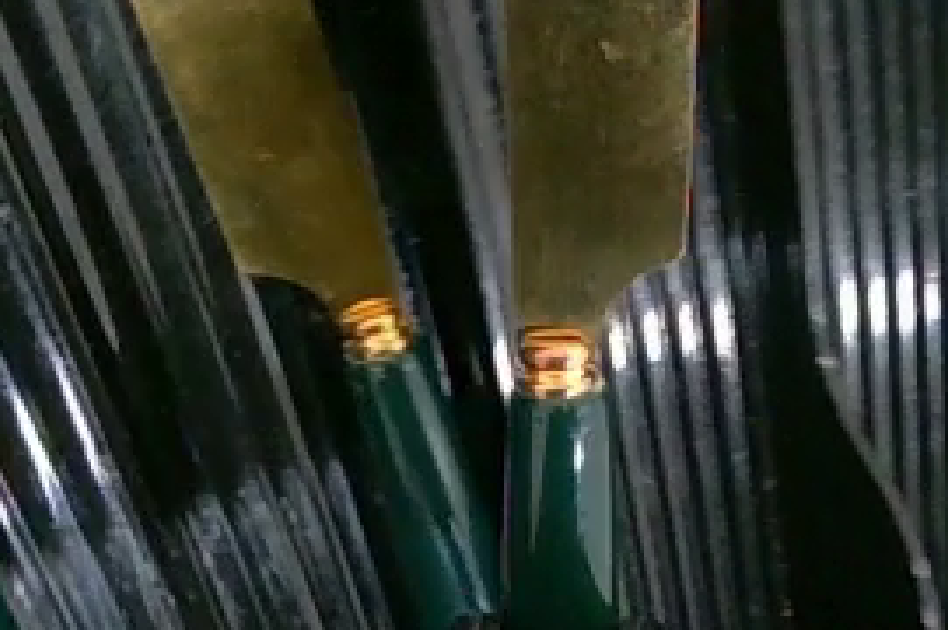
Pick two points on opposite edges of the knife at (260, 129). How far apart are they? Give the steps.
True size ≈ 1.7 cm
Edge pixels: (191, 153), (347, 100)
Apparent size = √((347 - 191)² + (153 - 100)²) = 165 px
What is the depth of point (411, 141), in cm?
14.9
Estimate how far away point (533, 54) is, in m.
0.113
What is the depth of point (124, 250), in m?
0.141
